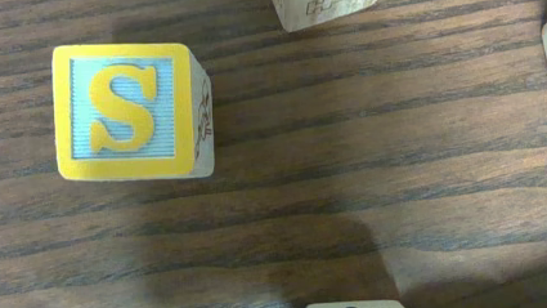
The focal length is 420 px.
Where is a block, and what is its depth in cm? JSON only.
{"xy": [130, 88], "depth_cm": 9.3}
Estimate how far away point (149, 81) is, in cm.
9.3
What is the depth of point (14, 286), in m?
0.118
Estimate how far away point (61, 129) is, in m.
0.091
